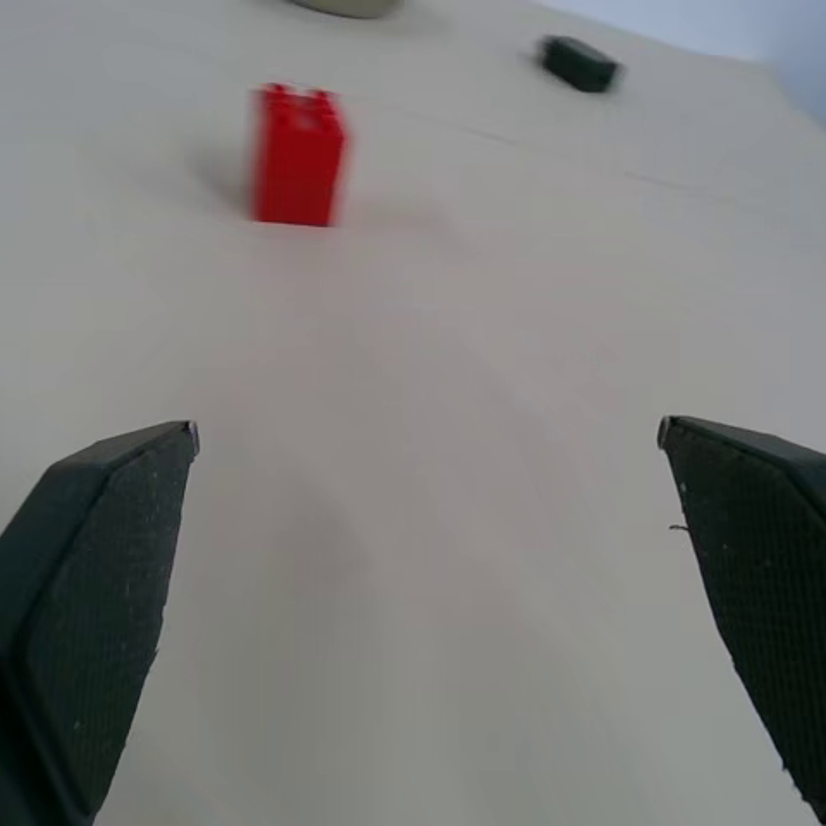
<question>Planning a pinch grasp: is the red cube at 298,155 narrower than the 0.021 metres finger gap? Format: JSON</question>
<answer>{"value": false}</answer>
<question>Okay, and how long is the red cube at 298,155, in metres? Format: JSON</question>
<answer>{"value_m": 0.047}</answer>
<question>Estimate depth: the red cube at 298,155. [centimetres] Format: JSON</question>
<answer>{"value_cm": 23.5}</answer>
